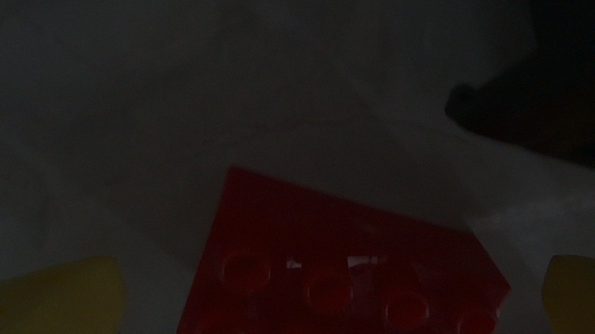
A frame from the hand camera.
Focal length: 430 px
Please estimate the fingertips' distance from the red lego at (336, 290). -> 0.5 inches
